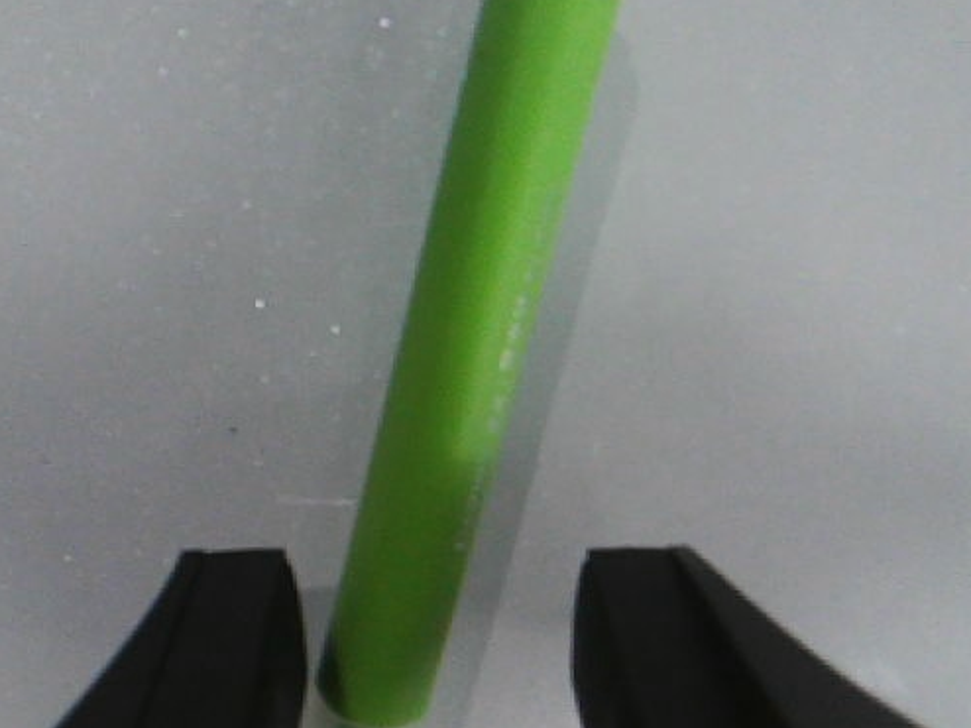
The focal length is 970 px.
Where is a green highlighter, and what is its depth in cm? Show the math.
Position in the image: (549, 6)
Opposite edges: (410, 310), (528, 340)
Size in the image = sqrt((528 - 410)^2 + (340 - 310)^2) = 122 px
Physical size ≈ 1.4 cm
Depth = focal length * physical size / size in the image = 970 * 1.4 / 122 = 11.1 cm
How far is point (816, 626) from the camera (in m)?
0.129
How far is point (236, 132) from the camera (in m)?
0.130
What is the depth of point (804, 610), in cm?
12.9
